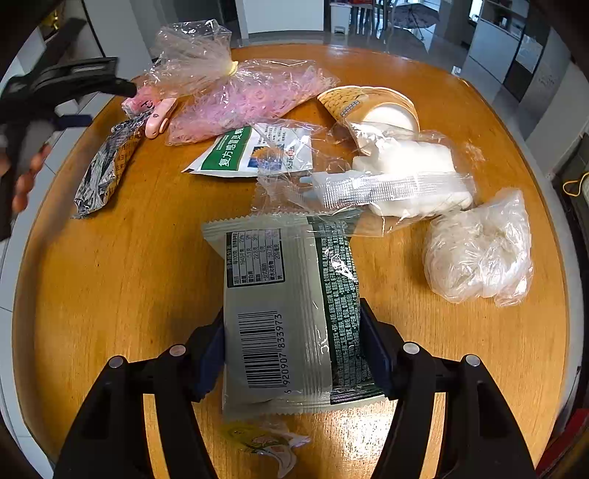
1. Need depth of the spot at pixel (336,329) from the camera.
Close to 3.5 inches.
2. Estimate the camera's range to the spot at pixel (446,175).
It's about 4.8 inches away.
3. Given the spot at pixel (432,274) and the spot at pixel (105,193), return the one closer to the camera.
Pretty sure it's the spot at pixel (432,274).
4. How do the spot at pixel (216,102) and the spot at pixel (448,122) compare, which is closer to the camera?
Should be the spot at pixel (216,102).
